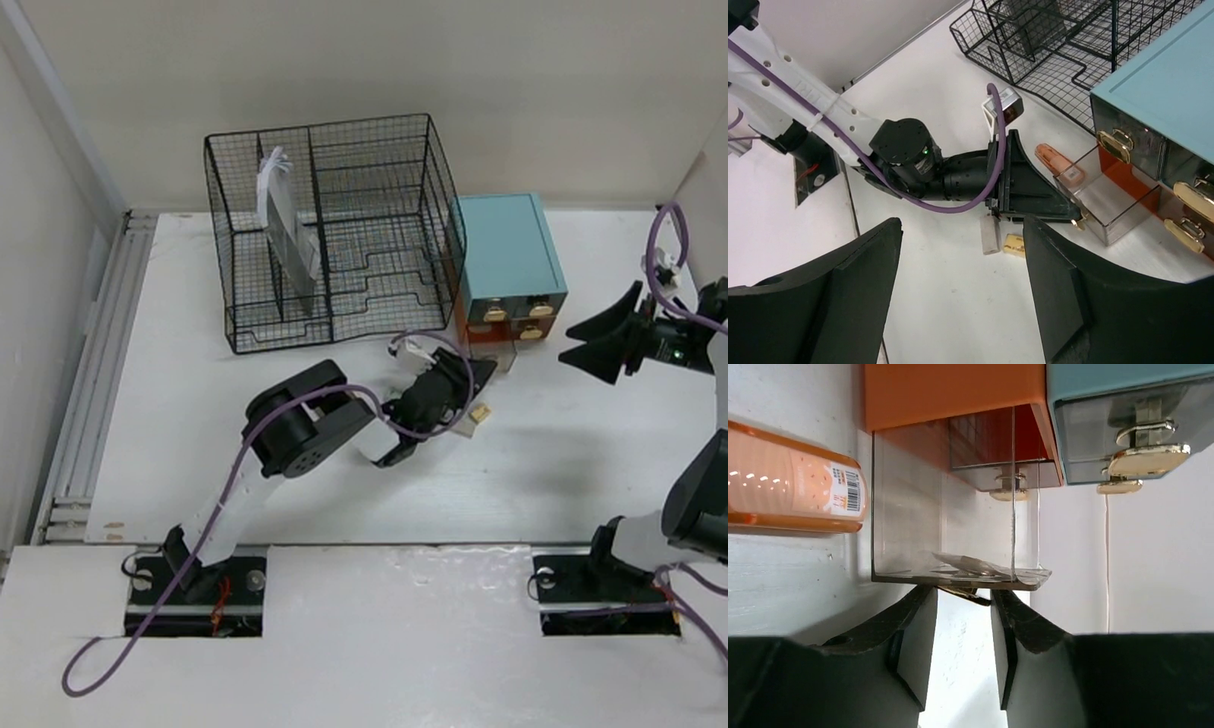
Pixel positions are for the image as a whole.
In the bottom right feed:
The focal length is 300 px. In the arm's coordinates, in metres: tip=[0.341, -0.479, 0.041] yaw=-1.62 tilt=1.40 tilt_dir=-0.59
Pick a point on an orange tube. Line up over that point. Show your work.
Orange tube: pixel (793, 478)
Where the gripper would land: (910, 583)
Offset right in the picture ~ -0.084 m
Offset up in the picture ~ 0.027 m
Picture right, in the arm's axes = (cos(yaw), sin(yaw)) = (cos(-1.62), sin(-1.62)) = (-0.049, -0.999)
Picture up, in the arm's axes = (-sin(yaw), cos(yaw)) = (0.999, -0.049)
Move = offset right * picture right + offset up * picture up = -0.084 * (-0.049, -0.999) + 0.027 * (0.999, -0.049) = (0.031, 0.083) m
Goal = tip + move = (0.341, -0.479) + (0.031, 0.083) = (0.372, -0.396) m
Length of the move = sqrt(0.031**2 + 0.083**2) = 0.089 m
Lined up already (within 0.02 m)? 0.089 >= 0.02, so no
